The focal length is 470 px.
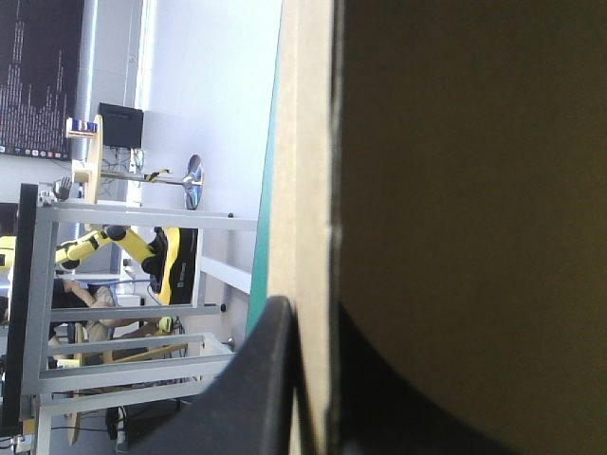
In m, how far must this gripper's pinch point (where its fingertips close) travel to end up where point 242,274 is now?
2.15

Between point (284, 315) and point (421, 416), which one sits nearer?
point (421, 416)

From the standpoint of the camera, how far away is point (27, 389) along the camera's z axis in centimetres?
125.1

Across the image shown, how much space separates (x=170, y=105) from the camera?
347.3 cm

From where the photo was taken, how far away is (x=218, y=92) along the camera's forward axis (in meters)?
2.75

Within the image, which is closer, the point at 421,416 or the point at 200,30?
the point at 421,416

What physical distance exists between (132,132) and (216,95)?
155.1 cm

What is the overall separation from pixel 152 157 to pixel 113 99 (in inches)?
28.62

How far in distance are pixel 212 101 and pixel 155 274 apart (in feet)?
3.49

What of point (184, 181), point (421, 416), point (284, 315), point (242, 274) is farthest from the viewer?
point (184, 181)

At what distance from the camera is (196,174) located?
2973 millimetres

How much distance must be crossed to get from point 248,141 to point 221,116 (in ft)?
1.28

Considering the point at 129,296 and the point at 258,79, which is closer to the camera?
the point at 258,79

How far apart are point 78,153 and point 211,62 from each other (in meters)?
1.78

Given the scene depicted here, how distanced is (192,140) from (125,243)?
2.896ft

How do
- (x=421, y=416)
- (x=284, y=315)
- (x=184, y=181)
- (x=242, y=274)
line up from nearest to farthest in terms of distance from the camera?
(x=421, y=416)
(x=284, y=315)
(x=242, y=274)
(x=184, y=181)

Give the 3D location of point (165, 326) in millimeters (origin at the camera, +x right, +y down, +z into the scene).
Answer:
(-829, 759, 2917)

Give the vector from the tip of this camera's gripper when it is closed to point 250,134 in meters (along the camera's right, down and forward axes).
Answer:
(-0.250, -0.389, 2.267)

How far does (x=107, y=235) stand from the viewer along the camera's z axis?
242.4cm

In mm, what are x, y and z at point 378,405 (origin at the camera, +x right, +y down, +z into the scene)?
(12, 30, 70)

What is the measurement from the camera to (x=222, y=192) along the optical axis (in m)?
2.66

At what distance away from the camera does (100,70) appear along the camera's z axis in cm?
399.1

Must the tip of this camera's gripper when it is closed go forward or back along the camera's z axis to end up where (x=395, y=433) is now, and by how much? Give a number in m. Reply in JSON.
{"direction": "back", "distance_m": 0.058}

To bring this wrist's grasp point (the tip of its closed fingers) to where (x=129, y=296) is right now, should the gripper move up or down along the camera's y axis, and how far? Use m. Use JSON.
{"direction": "down", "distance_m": 0.636}

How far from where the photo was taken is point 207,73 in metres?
2.90

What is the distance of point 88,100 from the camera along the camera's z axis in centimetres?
396.5

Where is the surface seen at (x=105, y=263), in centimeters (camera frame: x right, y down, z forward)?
(-147.3, 45.6, 358.9)
